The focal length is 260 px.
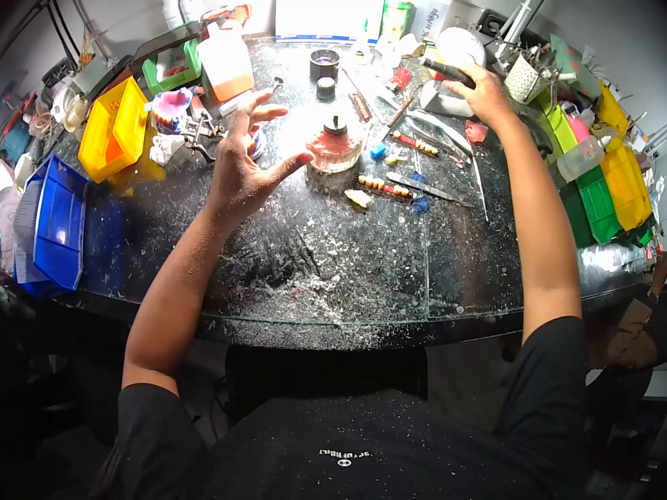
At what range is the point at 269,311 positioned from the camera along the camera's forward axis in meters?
0.292

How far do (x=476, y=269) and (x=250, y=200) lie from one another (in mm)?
303

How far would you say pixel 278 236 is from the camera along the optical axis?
312mm

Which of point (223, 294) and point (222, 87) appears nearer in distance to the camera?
point (223, 294)

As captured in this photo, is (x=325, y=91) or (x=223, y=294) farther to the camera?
(x=325, y=91)

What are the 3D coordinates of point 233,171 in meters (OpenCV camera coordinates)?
(-0.097, -0.075, 0.228)

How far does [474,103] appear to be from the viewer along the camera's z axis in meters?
0.281

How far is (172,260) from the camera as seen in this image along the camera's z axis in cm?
23.9

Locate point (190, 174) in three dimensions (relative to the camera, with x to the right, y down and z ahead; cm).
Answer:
(-21.1, -11.0, 32.4)

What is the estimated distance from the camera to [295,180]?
0.328 meters

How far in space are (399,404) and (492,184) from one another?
1.188 feet

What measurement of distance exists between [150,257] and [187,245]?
0.387ft

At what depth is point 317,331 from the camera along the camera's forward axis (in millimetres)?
293

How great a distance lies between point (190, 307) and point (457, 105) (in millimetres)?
516

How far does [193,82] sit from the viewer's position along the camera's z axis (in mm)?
350

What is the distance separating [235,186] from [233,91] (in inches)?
9.61

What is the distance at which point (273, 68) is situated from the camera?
378 millimetres

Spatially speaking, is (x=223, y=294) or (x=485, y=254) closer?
(x=223, y=294)

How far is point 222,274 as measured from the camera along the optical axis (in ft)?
0.977

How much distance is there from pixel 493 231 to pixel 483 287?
88 mm

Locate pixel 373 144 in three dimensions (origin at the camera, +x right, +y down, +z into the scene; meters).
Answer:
(0.058, -0.152, 0.346)
